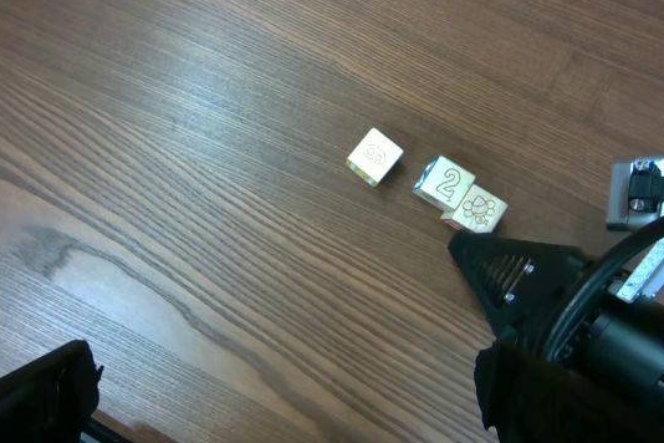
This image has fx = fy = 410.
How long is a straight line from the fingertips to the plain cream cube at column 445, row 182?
I'd put it at 235 mm.

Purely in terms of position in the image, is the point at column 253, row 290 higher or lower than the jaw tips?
The point at column 253, row 290 is higher in the image.

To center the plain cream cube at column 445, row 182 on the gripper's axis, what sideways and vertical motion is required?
You'd move 111 mm to the right and 32 mm down.

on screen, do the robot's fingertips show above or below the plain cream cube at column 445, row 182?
The robot's fingertips appear below the plain cream cube at column 445, row 182 in the 2D image.

